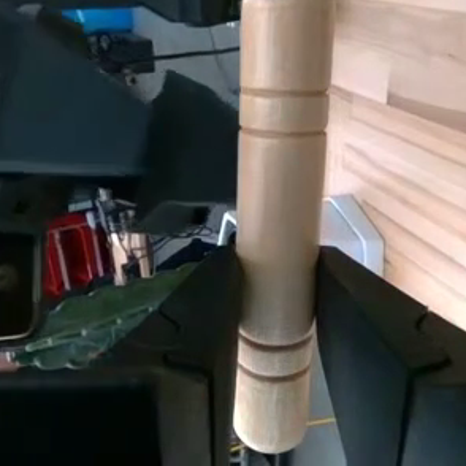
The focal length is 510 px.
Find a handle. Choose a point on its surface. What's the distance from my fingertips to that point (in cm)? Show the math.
Where the fingertips would meet: pixel (278, 275), depth ≈ 11.0 cm
Handle: pixel (287, 21), depth ≈ 8.5 cm
Ahead = object depth - fingertip depth = 8.5 - 11.0 = -2.5 cm
Right of the fingertips ≈ -0.1 cm
Down from the fingertips ≈ -4.6 cm
Total distance = √(ahead² + right² + down²) = √((-2.5)² + (-0.1)² + (-4.6)²) = 5.2 cm
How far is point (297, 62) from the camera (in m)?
0.087
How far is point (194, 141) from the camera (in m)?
0.166
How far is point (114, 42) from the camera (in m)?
2.189
